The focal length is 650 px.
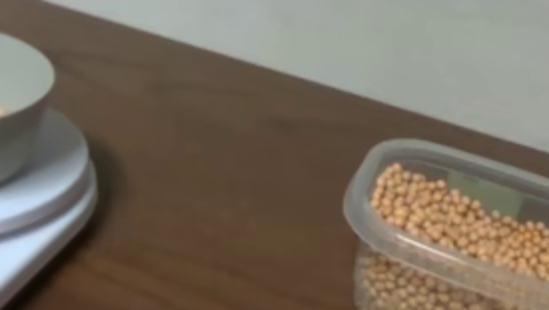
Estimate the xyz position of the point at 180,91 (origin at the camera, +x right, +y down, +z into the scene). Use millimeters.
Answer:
(-74, -51, 557)

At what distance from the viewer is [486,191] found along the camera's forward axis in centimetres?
37.7

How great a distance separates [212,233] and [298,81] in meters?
0.256

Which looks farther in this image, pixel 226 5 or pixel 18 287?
pixel 226 5

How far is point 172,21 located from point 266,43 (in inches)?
3.60

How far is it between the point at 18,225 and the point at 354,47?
1.176 feet

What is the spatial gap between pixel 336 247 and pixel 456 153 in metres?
0.094

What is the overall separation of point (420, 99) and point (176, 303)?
34.7 centimetres

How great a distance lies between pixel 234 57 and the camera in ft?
2.090

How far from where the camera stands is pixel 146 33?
0.652m

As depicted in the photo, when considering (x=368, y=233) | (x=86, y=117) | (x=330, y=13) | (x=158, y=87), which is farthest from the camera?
(x=330, y=13)

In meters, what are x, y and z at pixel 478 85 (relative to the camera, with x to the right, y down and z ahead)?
(0.188, -0.065, 0.581)

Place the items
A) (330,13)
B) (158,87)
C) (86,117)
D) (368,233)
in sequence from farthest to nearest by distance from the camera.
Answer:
(330,13)
(158,87)
(86,117)
(368,233)

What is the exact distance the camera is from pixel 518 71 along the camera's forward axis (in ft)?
1.852

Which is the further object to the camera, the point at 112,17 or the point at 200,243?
the point at 112,17

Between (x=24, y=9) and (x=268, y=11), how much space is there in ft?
0.747

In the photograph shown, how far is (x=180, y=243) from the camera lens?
0.383m

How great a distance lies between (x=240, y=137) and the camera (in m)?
0.505

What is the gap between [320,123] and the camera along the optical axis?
21.59 inches

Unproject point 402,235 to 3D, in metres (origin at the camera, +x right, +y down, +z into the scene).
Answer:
(0.060, 0.037, 0.297)

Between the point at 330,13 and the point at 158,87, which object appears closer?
the point at 158,87

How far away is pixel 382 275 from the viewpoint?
320 millimetres

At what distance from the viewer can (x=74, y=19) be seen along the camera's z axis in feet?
2.131
